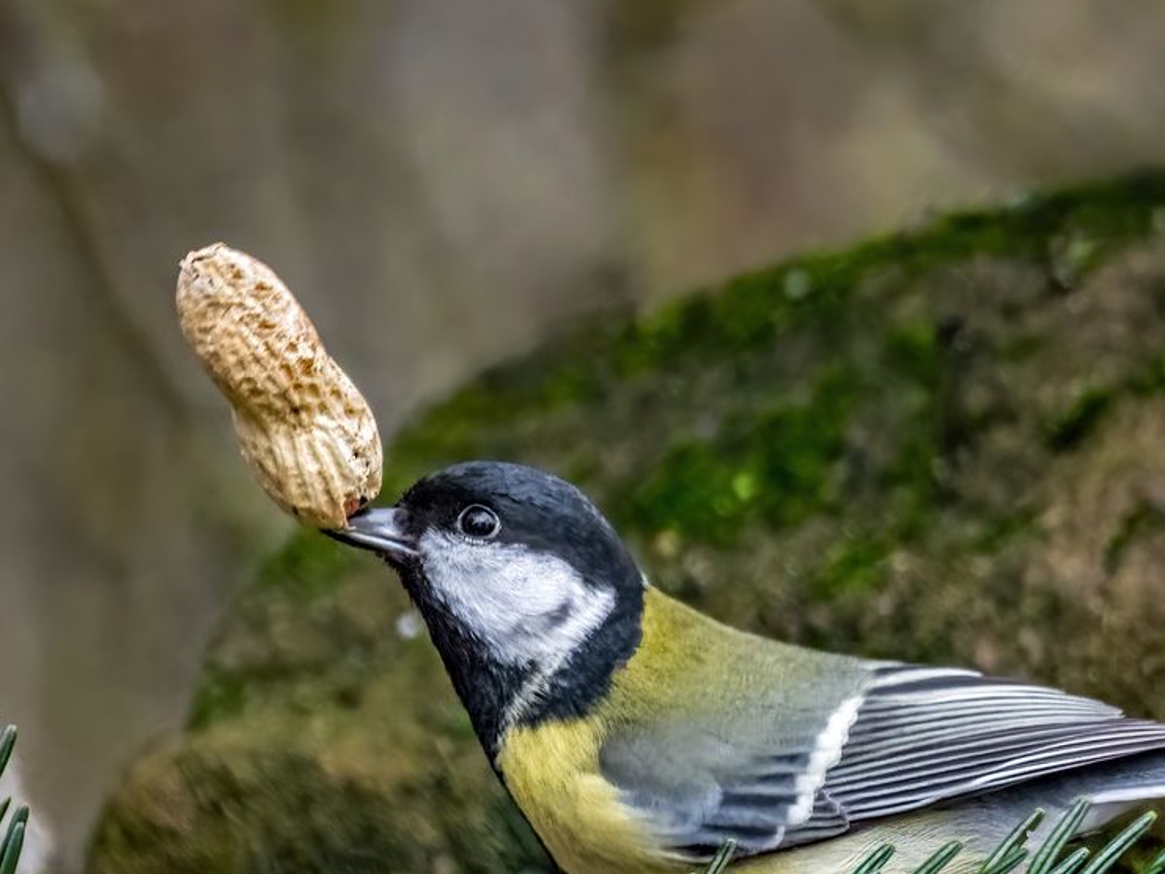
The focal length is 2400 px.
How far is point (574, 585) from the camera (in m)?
0.316
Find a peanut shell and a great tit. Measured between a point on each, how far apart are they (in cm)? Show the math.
Peanut shell: at (279, 387), depth ≈ 26.8 cm
Great tit: at (731, 714), depth ≈ 31.2 cm
Difference across the image ≈ 6.4 cm
Depth difference = 31.2 − 26.8 = 4.4 cm
Total distance = √(difference across the image² + depth difference²) = √(6.4² + 4.4²) = 7.8 cm
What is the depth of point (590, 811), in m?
0.297
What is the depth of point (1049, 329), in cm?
38.1
